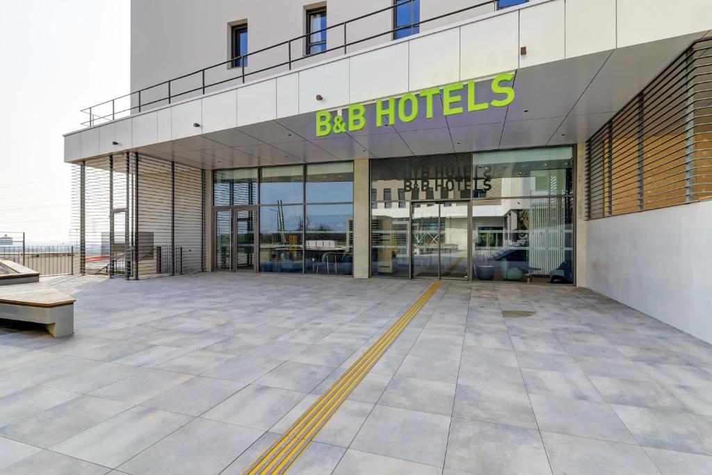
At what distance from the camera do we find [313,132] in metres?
10.1

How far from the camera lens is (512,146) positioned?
11297 mm

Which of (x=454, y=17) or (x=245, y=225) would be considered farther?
(x=245, y=225)

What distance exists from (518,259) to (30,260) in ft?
71.8

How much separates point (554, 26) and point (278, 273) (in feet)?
39.0

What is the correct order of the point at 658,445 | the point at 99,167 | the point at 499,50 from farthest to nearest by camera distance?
the point at 99,167 → the point at 499,50 → the point at 658,445

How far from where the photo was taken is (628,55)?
19.3 ft

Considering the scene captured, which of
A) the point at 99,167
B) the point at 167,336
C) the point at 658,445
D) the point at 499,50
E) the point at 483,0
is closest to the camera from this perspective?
the point at 658,445

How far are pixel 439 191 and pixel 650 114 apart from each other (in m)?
6.24

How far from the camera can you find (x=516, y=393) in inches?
144

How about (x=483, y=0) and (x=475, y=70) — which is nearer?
(x=475, y=70)

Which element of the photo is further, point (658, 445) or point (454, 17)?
point (454, 17)

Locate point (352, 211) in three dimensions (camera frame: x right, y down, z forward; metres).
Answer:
(-0.15, -0.99, 13.42)

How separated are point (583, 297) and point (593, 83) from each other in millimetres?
5263

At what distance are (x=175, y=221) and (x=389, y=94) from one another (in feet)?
37.4

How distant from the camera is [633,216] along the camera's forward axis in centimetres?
765

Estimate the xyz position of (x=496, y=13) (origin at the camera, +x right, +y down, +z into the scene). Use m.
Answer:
(2.71, -4.30, 6.72)

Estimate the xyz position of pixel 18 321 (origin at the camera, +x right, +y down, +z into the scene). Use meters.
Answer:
(-6.35, 1.58, 6.58)

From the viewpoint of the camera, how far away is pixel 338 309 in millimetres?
7766

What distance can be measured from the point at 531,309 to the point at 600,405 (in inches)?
179

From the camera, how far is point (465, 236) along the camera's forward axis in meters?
12.1

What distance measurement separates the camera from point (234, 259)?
15523 mm

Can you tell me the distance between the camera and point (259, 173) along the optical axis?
15.0 metres
